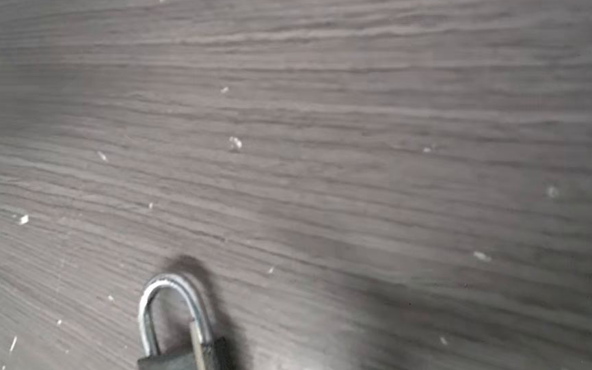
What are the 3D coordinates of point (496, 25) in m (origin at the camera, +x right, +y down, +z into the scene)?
(0.039, -0.030, 0.103)

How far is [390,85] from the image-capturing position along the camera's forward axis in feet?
0.369

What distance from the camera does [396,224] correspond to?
0.111 m

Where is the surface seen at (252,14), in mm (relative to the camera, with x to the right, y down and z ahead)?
(-13, -44, 131)

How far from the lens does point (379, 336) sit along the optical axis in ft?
0.369

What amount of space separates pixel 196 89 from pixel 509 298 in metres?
0.098

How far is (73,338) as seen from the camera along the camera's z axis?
0.172 meters

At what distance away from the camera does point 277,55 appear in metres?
0.127

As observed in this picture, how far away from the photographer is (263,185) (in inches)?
5.07

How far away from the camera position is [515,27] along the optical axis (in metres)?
0.101

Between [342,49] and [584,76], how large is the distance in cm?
4.9

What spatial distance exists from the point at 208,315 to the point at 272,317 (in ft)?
0.074

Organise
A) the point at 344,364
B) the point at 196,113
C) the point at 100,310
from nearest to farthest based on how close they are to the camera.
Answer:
the point at 344,364, the point at 196,113, the point at 100,310

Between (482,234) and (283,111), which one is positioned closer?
(482,234)

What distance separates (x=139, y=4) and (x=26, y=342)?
147mm

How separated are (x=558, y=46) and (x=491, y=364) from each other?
60 mm

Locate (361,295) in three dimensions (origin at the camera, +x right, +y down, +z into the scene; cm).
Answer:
(1.5, 2.6, 11.5)

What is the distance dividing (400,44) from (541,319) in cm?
6.2

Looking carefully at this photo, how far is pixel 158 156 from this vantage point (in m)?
0.148

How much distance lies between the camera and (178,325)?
14.4 centimetres

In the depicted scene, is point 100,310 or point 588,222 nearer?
point 588,222

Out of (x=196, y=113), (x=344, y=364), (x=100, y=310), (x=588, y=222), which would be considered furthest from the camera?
(x=100, y=310)

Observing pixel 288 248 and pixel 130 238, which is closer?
pixel 288 248
